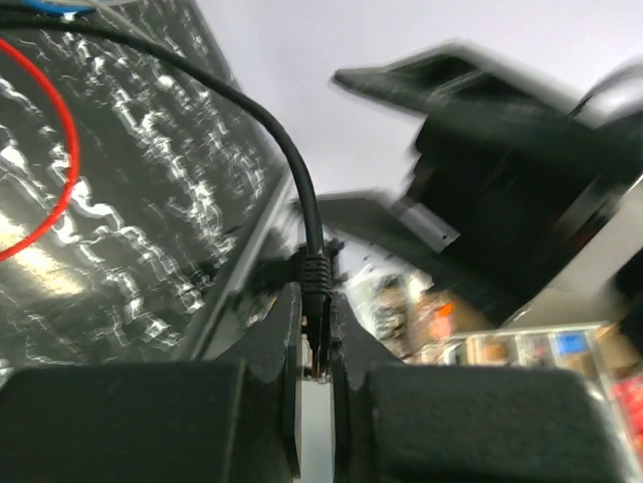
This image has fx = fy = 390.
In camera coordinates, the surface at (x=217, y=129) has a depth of 0.616 metres.
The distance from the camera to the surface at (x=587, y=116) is 0.153 metres.
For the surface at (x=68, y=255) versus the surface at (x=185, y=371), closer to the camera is the surface at (x=185, y=371).
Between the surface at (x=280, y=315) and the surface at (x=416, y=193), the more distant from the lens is the surface at (x=416, y=193).
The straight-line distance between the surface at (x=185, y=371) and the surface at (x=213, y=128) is 0.620 metres.
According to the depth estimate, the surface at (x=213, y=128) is 0.606 metres from the camera.
